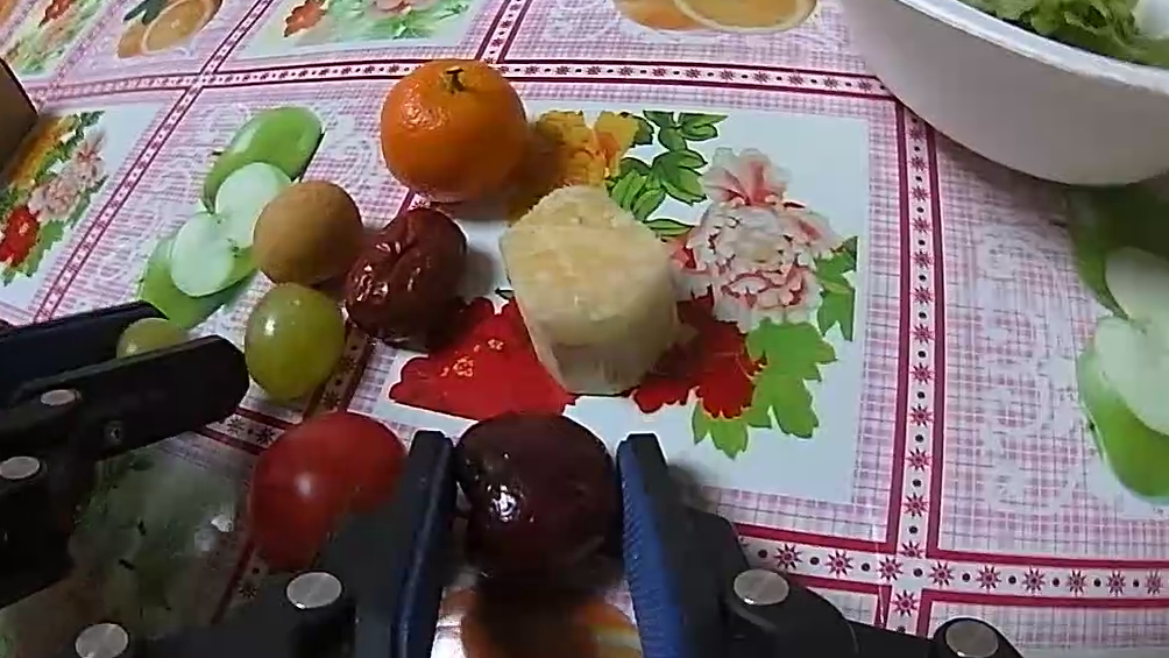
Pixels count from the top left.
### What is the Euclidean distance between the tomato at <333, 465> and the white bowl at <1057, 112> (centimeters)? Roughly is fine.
15 centimeters.

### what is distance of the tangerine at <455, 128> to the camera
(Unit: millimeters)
163 millimeters.

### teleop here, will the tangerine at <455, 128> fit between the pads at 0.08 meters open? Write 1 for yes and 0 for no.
1

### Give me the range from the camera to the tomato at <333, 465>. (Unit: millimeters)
117 millimeters.

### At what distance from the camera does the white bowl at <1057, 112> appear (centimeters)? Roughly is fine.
11 centimeters.

